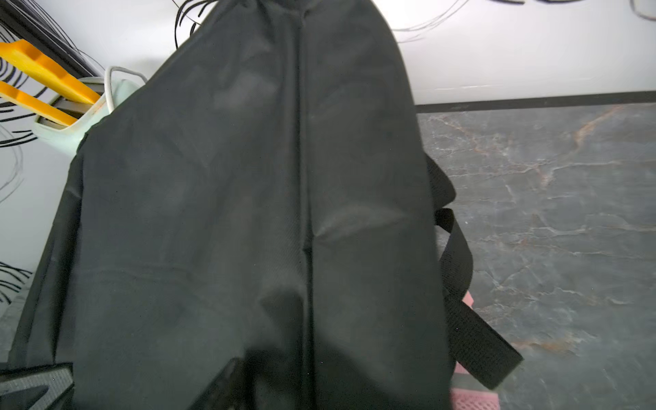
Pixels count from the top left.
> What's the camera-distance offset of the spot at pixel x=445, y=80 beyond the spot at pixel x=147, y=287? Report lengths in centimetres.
I'd say 22.4 cm.
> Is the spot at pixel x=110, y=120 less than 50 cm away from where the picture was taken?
Yes.
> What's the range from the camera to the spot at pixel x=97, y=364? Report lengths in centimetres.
The spot at pixel x=97, y=364 sits about 14.2 cm away.
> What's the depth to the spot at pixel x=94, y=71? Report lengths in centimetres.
It's 53.5 cm away.
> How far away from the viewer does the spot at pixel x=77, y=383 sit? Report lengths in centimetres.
It's roughly 14.8 cm from the lens.
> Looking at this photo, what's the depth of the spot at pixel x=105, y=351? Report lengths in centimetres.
Approximately 14.1 cm.
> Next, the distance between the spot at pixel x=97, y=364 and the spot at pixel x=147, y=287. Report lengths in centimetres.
They're about 5.6 cm apart.
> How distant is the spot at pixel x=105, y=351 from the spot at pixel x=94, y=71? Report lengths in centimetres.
I get 67.6 cm.
